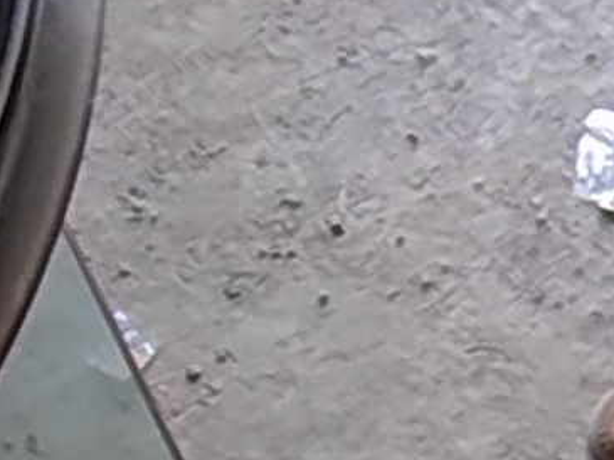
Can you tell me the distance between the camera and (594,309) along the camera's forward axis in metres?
1.062

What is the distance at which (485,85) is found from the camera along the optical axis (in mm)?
1186

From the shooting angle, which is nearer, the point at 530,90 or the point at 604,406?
the point at 604,406

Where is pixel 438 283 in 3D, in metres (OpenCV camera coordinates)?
(0.112, 0.046, 1.102)

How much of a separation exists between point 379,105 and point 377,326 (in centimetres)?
22.7

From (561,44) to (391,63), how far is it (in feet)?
0.516

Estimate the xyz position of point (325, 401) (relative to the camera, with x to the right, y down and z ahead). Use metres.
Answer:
(0.015, 0.139, 1.034)

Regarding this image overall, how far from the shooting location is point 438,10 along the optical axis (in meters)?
1.227

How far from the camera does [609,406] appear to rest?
102.3 cm

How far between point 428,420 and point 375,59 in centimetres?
35.9

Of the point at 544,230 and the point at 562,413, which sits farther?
the point at 544,230

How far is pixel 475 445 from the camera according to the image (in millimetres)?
1015

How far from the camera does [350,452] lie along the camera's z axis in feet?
3.337

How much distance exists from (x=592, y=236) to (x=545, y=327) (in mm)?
111

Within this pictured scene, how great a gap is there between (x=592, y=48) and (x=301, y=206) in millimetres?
309

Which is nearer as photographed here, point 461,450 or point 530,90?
point 461,450

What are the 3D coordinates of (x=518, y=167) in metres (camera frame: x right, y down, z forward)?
(0.190, -0.056, 1.164)

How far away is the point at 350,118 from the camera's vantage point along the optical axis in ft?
3.863

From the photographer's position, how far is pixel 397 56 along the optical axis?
1.204 metres

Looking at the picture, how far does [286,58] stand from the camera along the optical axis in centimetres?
119.6

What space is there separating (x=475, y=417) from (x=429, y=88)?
0.324 metres
